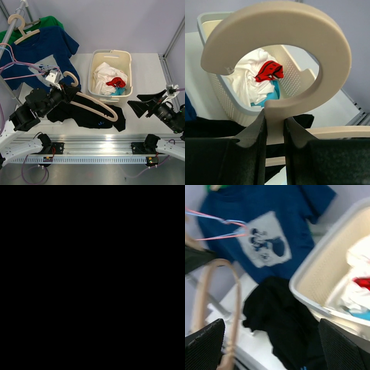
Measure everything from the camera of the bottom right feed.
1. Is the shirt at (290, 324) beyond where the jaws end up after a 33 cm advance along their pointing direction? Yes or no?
no
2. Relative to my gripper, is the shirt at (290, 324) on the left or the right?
right
